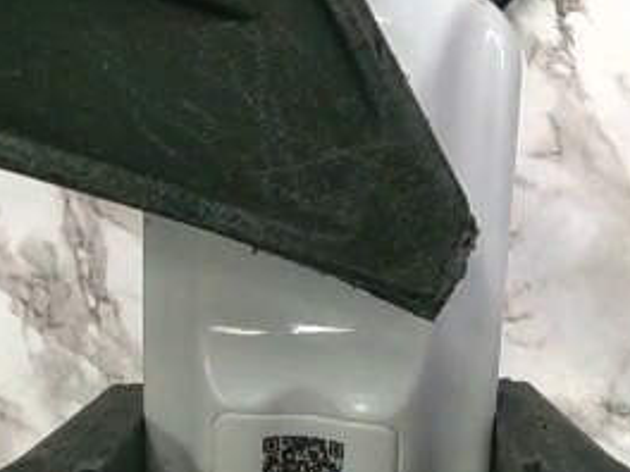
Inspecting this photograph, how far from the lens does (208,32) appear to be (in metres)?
0.103

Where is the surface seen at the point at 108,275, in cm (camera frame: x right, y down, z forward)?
(-8.3, 1.6, 38.5)

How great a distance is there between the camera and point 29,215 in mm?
408

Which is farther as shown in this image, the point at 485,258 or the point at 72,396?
the point at 72,396

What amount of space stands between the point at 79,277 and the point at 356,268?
30.1cm

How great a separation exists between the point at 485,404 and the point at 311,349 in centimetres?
2.5

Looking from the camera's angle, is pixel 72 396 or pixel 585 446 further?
pixel 72 396

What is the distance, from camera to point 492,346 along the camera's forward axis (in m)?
0.123

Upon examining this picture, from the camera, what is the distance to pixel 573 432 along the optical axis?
11.4 centimetres

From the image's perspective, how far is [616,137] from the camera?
34.3 centimetres

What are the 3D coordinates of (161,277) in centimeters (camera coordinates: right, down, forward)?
(-2.0, 0.6, 12.5)

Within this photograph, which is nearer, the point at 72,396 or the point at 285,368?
the point at 285,368

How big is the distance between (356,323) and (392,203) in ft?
0.068

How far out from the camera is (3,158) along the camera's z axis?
10.2 cm

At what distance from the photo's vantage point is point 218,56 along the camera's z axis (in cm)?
10.3

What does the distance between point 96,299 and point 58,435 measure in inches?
10.64

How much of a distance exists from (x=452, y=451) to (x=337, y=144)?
0.044 meters

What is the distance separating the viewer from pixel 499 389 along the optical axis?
0.134m

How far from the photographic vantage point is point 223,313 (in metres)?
0.121

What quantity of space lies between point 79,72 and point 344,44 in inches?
1.14

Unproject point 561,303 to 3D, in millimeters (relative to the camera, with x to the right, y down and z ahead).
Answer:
(87, 24, 325)
